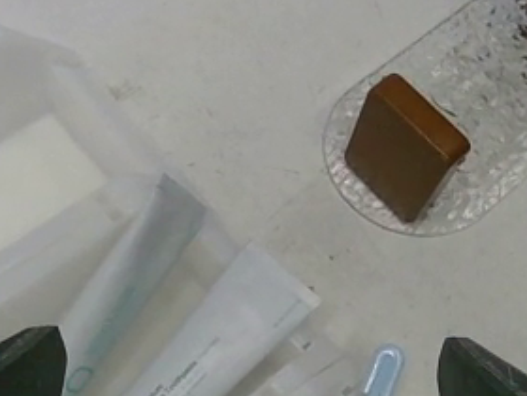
width of the brown block at (411, 142)? Tell me briefly.
Answer: Probably around 2.3in.
Checking: how far is the brown block at (411, 142) from my camera right now? Tell me briefly.
Answer: The camera is 15.2in from the brown block at (411, 142).
